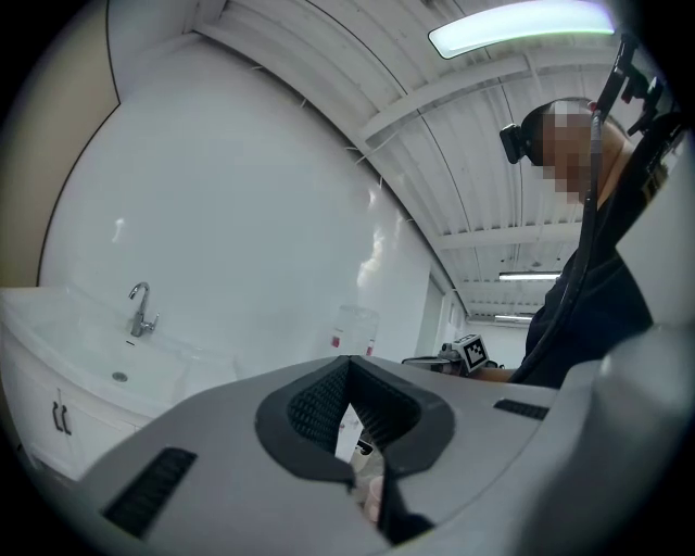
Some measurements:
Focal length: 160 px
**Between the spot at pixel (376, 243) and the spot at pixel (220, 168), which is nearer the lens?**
The spot at pixel (220, 168)

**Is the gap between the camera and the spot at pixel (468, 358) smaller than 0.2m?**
Nope

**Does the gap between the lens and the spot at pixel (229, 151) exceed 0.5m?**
Yep

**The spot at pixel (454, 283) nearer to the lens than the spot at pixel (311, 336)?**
Nope

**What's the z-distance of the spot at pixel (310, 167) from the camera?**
About 1.091m

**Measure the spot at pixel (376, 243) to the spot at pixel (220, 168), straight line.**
About 1.381m

